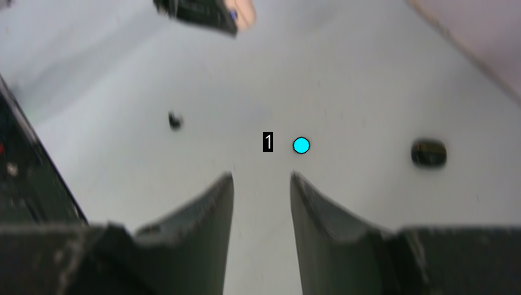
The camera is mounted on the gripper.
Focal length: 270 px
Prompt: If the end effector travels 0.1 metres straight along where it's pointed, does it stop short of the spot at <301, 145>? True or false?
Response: true

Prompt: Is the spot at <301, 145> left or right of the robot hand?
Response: right

